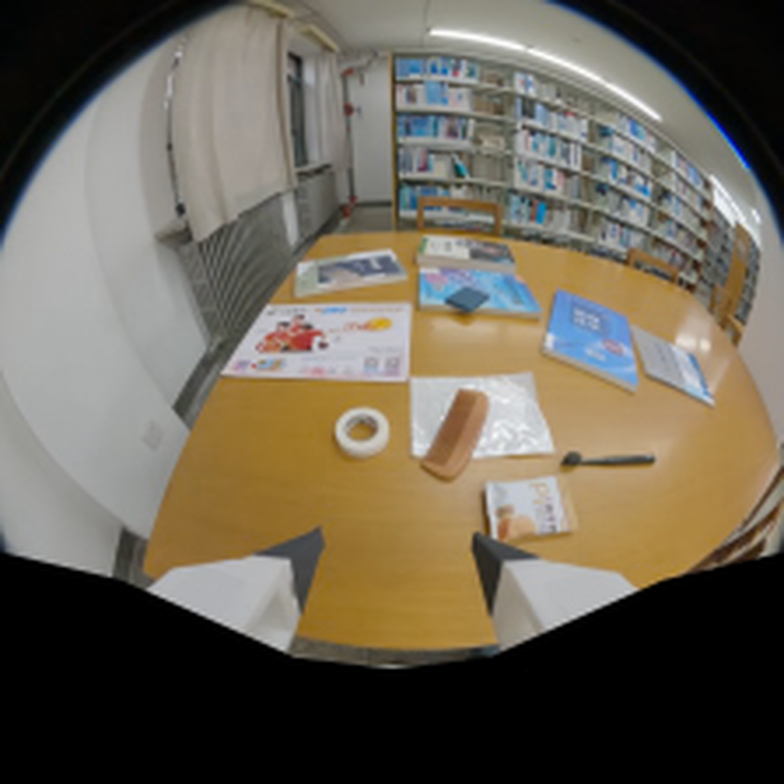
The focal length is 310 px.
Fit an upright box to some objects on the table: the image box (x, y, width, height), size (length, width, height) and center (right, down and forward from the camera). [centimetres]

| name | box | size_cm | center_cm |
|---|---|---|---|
| white tape roll | [336, 410, 52, 48] | [6.2, 6.2, 1.6] | [-3.6, 5.4, 38.0] |

